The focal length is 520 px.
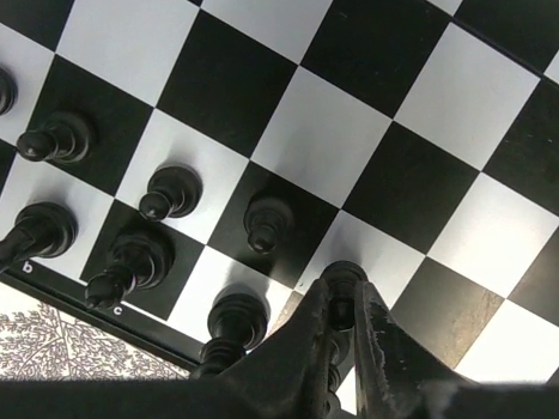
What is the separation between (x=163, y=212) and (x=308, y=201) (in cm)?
4.4

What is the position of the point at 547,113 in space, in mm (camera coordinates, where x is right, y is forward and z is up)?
(80, 146, 29)

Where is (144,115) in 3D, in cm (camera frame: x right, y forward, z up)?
(-3.9, 16.1, 2.8)

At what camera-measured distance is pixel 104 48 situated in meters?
0.158

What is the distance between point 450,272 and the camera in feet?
0.534

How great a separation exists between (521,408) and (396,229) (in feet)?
0.436

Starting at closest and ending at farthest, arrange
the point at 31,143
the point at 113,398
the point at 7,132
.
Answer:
the point at 113,398
the point at 31,143
the point at 7,132

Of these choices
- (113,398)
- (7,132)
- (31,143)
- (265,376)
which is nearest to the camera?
(113,398)

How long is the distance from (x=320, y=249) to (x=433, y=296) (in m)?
0.041

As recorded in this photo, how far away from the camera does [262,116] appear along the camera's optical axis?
15.7 cm

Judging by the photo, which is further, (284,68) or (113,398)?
(284,68)

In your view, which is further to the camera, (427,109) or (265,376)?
(427,109)

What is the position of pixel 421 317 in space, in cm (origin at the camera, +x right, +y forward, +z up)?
(4.8, 16.8, -3.6)

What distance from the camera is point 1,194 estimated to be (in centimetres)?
17.4

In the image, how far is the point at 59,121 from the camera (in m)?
0.159

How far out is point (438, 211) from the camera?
15.8cm

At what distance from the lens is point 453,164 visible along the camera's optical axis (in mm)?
153

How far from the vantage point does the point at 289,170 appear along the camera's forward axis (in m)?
0.161

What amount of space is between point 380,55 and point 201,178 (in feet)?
0.214

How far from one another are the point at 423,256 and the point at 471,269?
0.017m

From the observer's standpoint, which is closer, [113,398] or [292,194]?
[113,398]

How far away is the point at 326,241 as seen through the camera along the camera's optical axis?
0.165 m

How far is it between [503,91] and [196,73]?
0.295ft
